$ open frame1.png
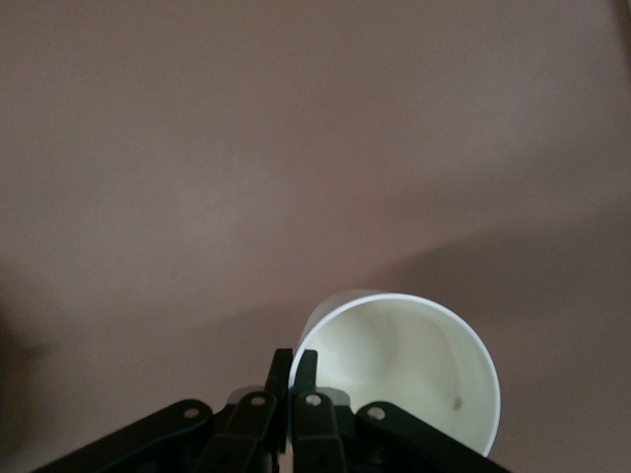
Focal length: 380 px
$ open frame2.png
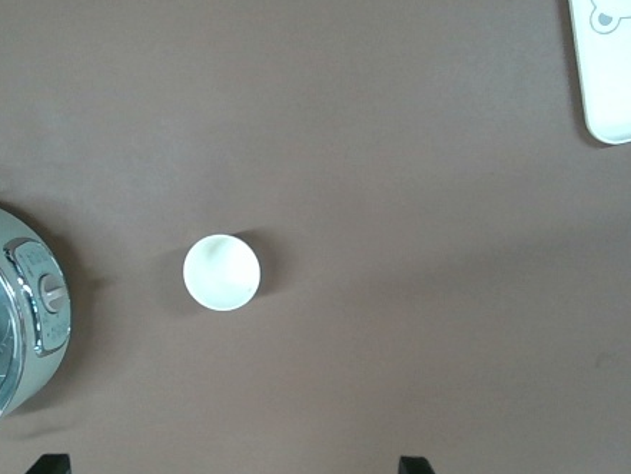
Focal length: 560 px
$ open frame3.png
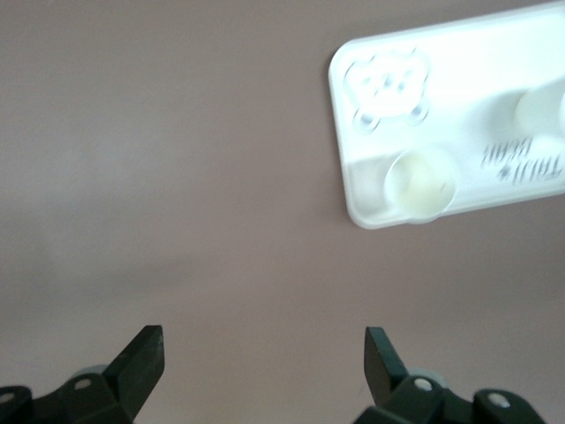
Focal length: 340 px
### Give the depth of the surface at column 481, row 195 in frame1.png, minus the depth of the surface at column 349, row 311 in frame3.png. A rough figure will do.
-6 inches

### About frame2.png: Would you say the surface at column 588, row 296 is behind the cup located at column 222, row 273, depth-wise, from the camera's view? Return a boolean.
true

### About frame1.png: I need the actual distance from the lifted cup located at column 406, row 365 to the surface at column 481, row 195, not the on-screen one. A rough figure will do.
7 inches

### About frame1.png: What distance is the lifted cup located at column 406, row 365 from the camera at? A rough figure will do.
8 inches

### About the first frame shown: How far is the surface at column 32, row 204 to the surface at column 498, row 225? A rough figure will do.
16 inches

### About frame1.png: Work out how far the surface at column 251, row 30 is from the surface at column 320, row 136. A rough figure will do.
4 inches

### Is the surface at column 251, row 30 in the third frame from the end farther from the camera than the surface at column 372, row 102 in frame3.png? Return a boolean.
false

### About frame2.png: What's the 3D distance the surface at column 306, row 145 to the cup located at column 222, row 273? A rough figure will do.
7 inches

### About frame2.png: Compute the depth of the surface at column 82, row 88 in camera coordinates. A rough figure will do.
24 inches

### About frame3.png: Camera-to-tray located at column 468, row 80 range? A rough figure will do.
16 inches

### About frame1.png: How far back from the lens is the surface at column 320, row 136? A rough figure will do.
12 inches

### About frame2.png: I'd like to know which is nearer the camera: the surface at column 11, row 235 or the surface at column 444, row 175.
the surface at column 11, row 235

